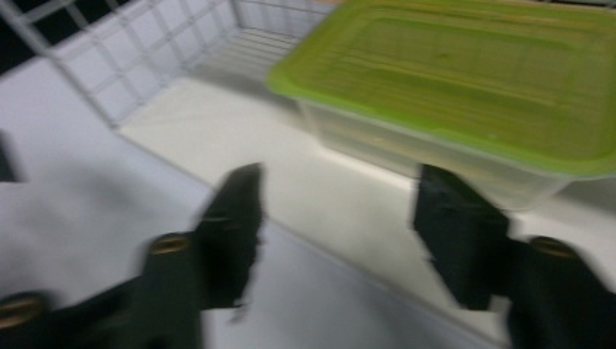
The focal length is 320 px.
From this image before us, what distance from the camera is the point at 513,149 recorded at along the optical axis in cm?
11.2

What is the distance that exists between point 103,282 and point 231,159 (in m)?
0.101

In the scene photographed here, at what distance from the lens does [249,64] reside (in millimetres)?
266

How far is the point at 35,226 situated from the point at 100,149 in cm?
7.0

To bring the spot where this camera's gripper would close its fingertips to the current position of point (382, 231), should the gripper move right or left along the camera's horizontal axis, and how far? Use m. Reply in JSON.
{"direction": "right", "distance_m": 0.028}

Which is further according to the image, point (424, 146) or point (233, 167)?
point (233, 167)

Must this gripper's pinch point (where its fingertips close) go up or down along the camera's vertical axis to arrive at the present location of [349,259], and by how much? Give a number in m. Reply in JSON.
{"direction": "down", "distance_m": 0.034}

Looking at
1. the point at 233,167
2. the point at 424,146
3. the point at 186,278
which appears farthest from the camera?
the point at 233,167

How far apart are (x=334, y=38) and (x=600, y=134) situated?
0.132m

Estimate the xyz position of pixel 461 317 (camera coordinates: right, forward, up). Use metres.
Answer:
(0.063, 0.129, -0.059)

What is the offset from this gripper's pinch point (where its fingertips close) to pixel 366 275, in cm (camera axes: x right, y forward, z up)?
(2.0, 3.9, -4.2)

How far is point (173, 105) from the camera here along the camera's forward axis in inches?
9.72

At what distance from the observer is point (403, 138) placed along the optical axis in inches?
5.95

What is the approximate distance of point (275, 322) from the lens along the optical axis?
0.151 m

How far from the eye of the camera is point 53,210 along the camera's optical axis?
0.718 ft

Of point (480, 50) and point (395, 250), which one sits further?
point (480, 50)

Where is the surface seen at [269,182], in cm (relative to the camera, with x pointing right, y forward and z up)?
(-2.2, 18.6, -0.5)

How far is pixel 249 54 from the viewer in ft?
0.905

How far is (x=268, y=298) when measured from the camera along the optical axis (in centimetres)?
15.8

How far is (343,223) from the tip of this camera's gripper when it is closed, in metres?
0.054

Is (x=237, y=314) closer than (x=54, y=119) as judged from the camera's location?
Yes

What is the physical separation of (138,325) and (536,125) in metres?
0.211

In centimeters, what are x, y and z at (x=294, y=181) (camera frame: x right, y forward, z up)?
(-0.8, 18.3, -0.4)

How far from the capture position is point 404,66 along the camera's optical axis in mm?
228

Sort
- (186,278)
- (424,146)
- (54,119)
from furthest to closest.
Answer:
(54,119), (424,146), (186,278)

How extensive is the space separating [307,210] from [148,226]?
0.341ft

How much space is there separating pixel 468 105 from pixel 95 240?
0.818 feet
